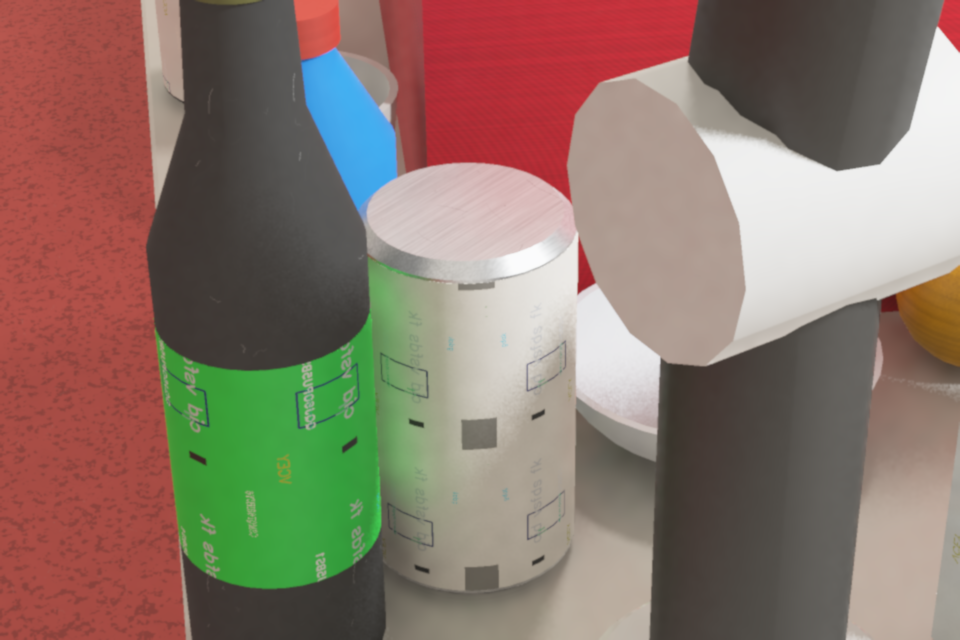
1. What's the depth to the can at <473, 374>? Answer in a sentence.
From where the picture was taken, the can at <473, 374> is about 60.6 cm away.
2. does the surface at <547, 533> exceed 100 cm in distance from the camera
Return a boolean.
false
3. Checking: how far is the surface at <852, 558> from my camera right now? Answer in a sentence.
The surface at <852, 558> sits 53.8 cm from the camera.
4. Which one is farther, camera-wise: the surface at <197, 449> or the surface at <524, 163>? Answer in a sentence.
Of the surface at <197, 449> and the surface at <524, 163>, the one farther from the camera is the surface at <524, 163>.
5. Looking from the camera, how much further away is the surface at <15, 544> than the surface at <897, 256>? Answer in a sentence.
Measured from the camera, the surface at <15, 544> sits behind the surface at <897, 256> by 121.9 cm.
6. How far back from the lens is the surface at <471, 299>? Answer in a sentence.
The surface at <471, 299> lies at roughly 59.3 cm from the camera.
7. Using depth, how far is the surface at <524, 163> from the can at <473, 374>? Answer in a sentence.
The distance of the surface at <524, 163> from the can at <473, 374> is about 15.2 cm.
